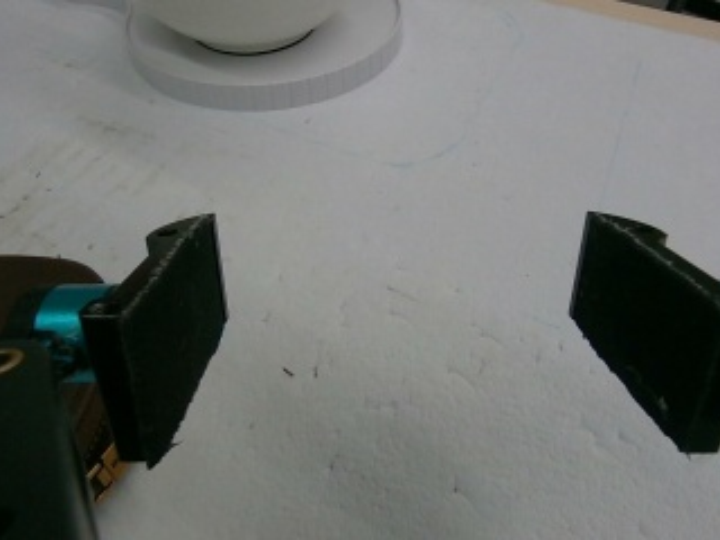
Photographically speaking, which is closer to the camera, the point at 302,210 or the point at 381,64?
the point at 302,210

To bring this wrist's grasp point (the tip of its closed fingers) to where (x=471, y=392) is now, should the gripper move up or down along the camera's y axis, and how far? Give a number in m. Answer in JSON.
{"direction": "down", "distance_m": 0.034}

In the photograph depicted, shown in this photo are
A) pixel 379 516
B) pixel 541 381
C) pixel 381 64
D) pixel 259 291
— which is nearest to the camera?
pixel 379 516

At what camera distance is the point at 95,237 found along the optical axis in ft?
0.668

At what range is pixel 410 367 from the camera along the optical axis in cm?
16.7

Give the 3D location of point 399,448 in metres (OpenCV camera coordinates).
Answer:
(0.012, 0.055, 0.151)

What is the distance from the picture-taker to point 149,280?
3.16 inches

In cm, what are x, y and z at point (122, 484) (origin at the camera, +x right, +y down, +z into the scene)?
(-7.1, 6.4, 14.5)

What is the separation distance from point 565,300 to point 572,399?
0.040m

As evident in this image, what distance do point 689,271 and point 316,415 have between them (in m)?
0.113

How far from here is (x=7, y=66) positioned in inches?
11.21

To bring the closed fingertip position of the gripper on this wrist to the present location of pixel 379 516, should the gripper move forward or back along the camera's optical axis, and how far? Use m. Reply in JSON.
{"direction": "forward", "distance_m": 0.027}

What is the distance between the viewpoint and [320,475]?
0.146 m

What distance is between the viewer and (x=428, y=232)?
20.5 cm

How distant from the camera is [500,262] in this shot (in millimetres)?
195

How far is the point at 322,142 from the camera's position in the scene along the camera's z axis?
9.45 inches

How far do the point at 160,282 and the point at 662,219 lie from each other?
20.8 centimetres

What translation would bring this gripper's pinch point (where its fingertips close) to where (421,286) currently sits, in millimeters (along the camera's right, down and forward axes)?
(15, 0, 75)

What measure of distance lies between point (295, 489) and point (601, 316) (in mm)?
98

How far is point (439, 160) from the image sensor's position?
0.232 metres

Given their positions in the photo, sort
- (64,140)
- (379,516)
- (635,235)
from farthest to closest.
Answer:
(64,140), (379,516), (635,235)

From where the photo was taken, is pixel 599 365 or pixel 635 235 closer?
pixel 635 235

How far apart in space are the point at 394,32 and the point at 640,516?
0.859 ft

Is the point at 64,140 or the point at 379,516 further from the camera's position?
the point at 64,140

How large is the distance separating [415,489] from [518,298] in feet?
0.264

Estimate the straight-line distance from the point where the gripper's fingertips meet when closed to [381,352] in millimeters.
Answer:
63

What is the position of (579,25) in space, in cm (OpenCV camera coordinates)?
(14.0, -15.6, 31.0)
